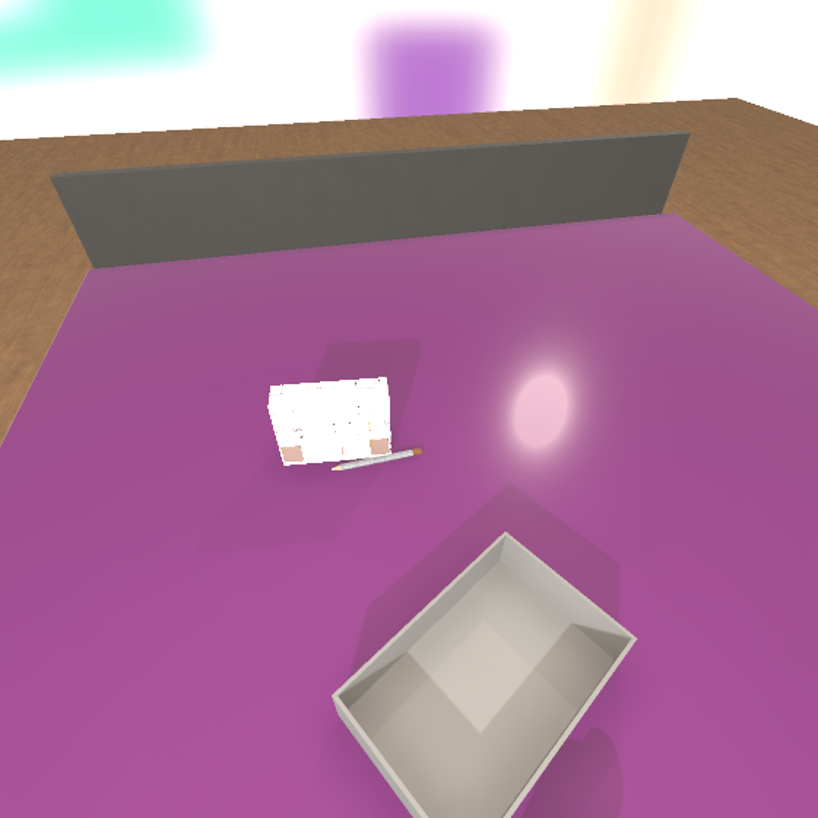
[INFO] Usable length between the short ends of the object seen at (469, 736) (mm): 181 mm
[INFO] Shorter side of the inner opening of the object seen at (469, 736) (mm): 118 mm
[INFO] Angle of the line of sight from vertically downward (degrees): 46°
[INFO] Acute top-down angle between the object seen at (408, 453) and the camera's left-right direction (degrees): 15°
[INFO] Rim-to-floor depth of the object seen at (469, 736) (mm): 43 mm
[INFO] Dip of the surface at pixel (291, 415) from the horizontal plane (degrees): 90°
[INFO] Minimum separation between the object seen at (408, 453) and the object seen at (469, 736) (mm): 143 mm
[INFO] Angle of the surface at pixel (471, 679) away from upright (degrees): 90°
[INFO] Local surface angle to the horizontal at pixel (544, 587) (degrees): 89°
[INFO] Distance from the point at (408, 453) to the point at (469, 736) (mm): 268 mm
